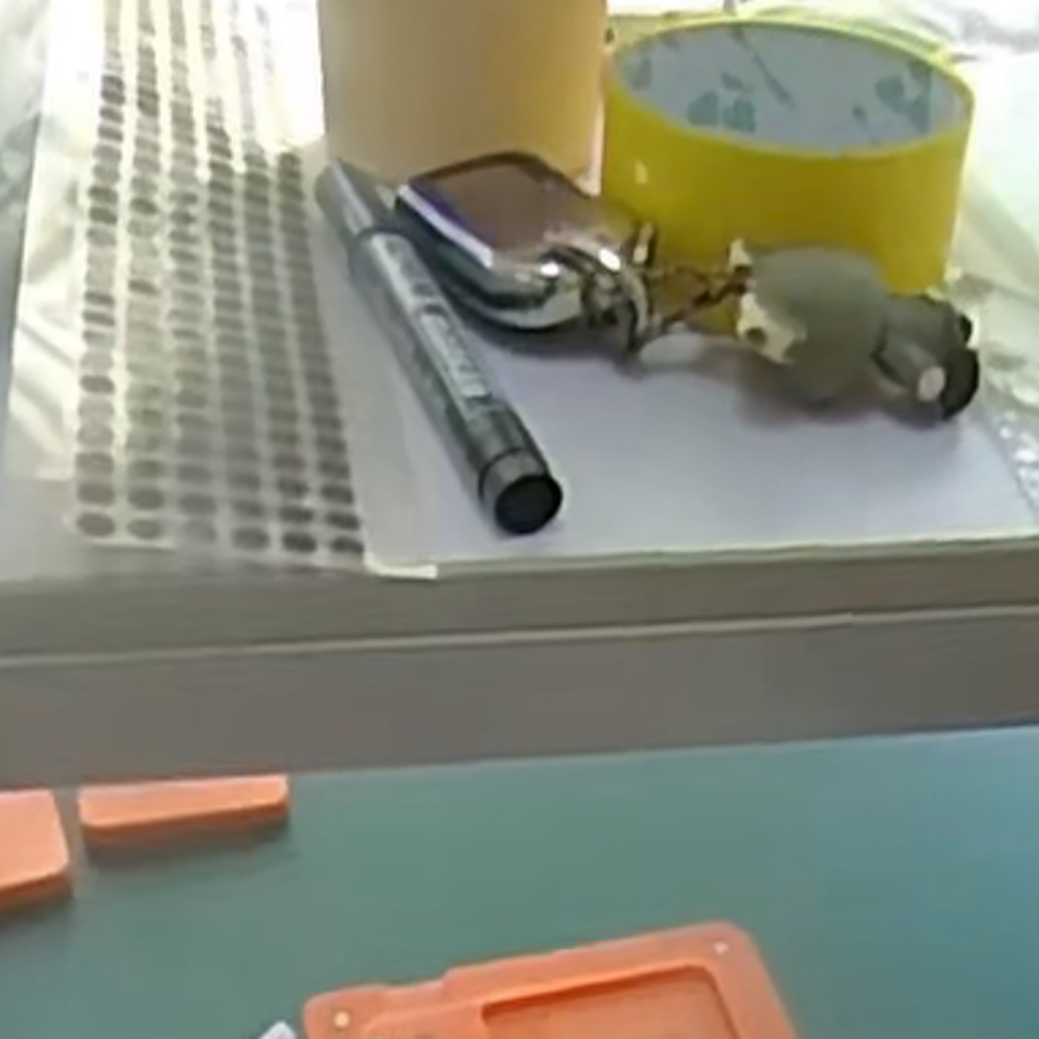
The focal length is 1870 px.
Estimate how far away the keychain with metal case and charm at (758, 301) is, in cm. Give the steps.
Edges: (392, 203), (980, 383)
True size parallel to the image plane: about 13.2 cm
Size in the image = sqrt((980 - 392)^2 + (383 - 203)^2) = 615 px
Distance = focal length * true size / size in the image = 1870 * 13.2 / 615 = 40.1 cm
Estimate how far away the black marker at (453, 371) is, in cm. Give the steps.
Edges: (327, 165), (540, 530)
True size parallel to the image plane: about 8.9 cm
Size in the image = sqrt((540 - 327)^2 + (530 - 165)^2) = 423 px
Distance = focal length * true size / size in the image = 1870 * 8.9 / 423 = 39.3 cm
